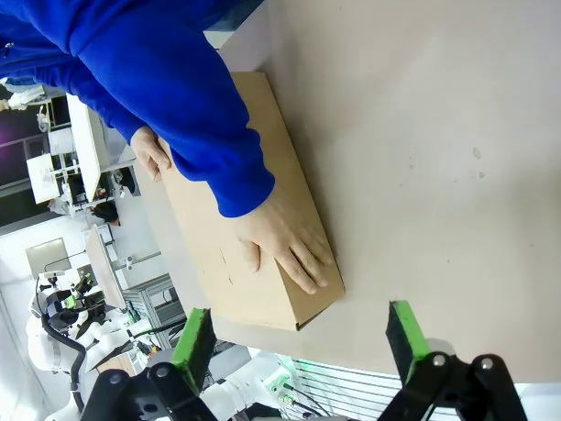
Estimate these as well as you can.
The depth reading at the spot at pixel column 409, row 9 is 28.7 cm.
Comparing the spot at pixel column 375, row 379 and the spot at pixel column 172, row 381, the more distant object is the spot at pixel column 375, row 379.
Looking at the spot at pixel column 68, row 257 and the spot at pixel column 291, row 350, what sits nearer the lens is the spot at pixel column 291, row 350.
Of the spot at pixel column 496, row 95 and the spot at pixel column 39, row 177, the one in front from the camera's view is the spot at pixel column 496, row 95.
